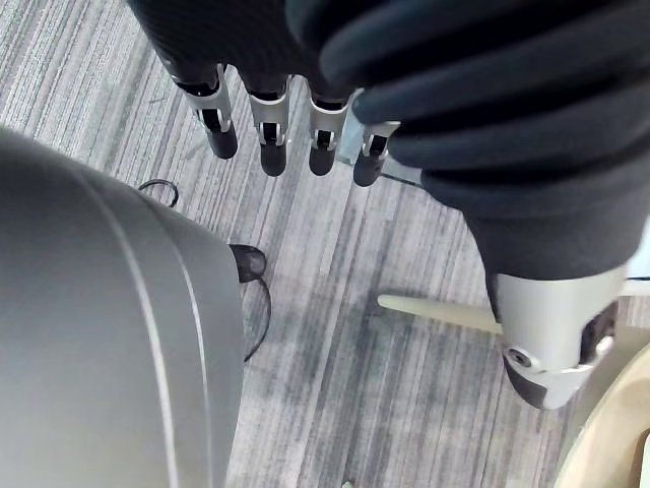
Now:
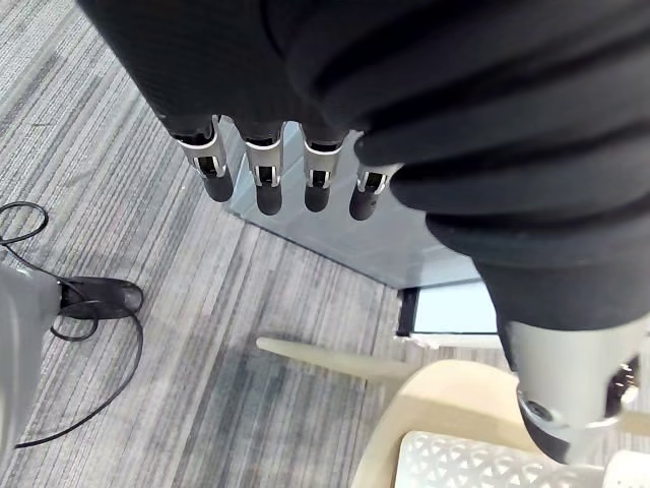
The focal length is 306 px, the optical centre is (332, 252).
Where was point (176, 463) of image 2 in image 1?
[311, 415]
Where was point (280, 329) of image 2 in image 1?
[403, 285]
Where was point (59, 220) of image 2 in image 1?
[186, 193]
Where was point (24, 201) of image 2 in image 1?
[156, 179]
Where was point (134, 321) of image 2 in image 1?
[261, 284]
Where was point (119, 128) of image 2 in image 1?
hidden
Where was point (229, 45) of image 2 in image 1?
on the gripper
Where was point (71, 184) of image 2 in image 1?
[191, 156]
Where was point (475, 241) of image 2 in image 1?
on the gripper
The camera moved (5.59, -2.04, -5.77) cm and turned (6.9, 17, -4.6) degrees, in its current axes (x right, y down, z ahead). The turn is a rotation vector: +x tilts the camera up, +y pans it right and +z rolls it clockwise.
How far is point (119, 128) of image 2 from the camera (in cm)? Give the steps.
Match in image 1: hidden, so can't triangulate
Estimated depth ≈ 59.0 cm
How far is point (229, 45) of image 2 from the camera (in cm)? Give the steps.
Match in image 1: it moves with the camera, so can't triangulate
Estimated depth ≈ 5.8 cm
